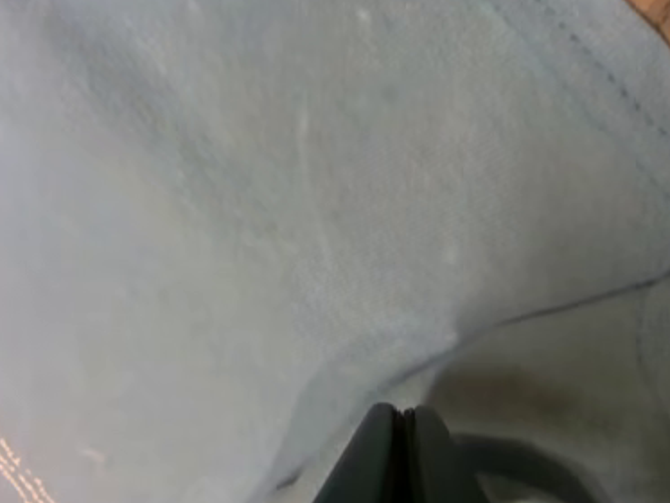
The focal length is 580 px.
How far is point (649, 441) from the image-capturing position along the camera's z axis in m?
0.097

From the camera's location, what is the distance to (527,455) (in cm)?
11.2

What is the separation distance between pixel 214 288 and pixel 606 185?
94 millimetres

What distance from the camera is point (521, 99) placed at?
9.3 cm

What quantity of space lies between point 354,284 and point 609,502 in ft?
0.211

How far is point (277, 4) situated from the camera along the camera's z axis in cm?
11.2

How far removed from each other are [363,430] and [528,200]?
47 mm

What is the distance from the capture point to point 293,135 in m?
0.120

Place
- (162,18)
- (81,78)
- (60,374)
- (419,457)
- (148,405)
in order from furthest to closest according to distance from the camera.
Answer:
(60,374), (148,405), (81,78), (162,18), (419,457)

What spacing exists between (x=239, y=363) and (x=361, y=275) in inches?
1.86

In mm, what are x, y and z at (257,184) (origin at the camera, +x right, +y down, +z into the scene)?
(-16, -15, 129)

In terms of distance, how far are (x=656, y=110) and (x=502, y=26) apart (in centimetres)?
2.8

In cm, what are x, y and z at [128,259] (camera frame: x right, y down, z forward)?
(-5.4, 0.2, 16.1)

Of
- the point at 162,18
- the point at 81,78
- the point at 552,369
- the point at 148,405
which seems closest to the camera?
the point at 552,369

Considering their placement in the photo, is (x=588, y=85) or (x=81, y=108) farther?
(x=81, y=108)

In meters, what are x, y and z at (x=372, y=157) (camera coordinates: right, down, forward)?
(0.007, -0.018, 0.111)

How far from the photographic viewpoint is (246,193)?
0.430ft

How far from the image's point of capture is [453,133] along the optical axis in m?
0.101

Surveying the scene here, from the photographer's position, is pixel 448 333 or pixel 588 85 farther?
pixel 448 333

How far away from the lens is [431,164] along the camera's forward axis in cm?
10.5

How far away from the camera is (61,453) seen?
0.215 metres
